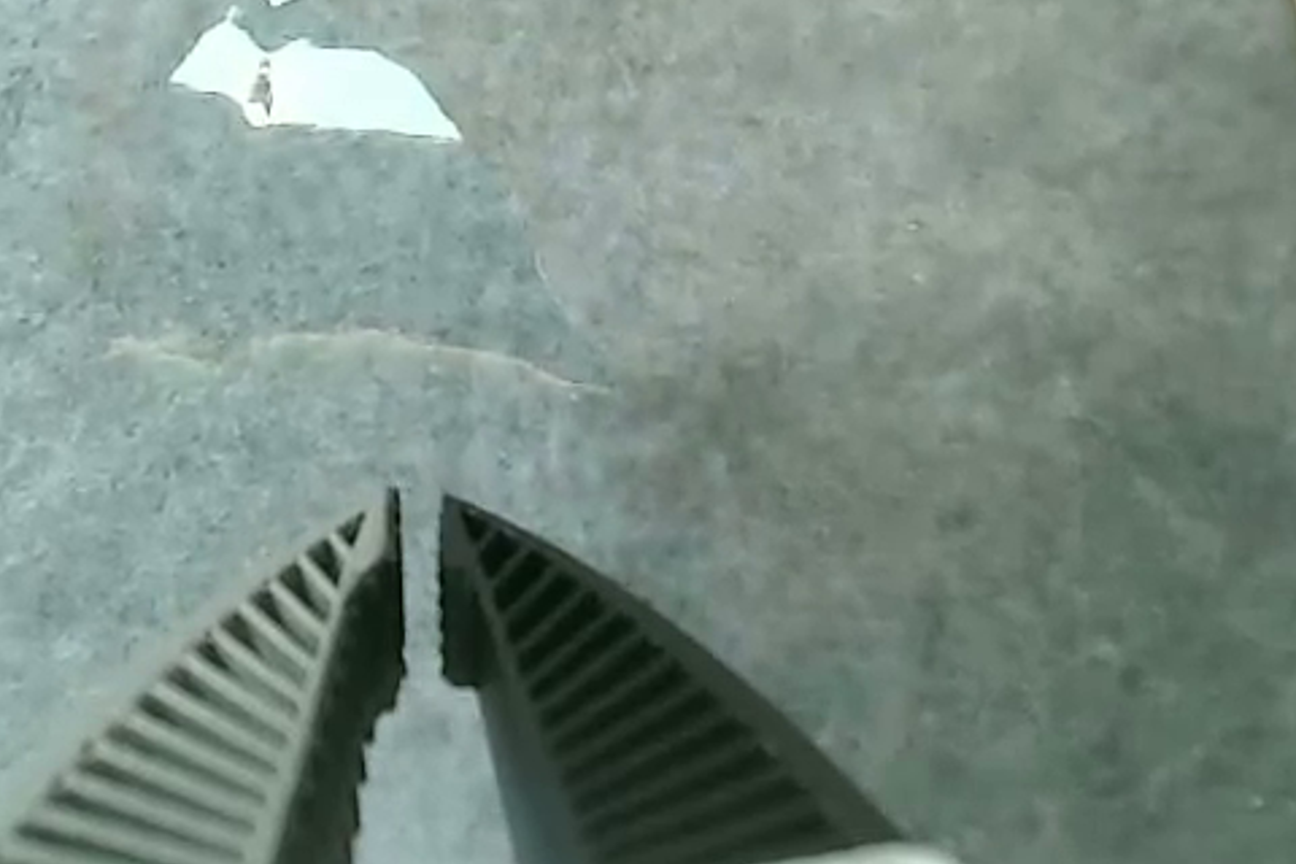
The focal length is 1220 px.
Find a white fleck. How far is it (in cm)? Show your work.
Location: (319, 85)
Endpoints: (310, 129), (331, 48)
Apparent span = √((331 - 310)² + (129 - 48)²) = 84 px
Actual span ≈ 1.4 cm
Distance = focal length · actual span / apparent span = 1220 · 1.4 / 84 = 20.3 cm
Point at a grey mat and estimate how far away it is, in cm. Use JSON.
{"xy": [849, 222], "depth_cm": 17.1}
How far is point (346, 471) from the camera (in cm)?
18.2
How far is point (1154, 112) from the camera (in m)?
0.164
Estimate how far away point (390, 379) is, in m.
0.184
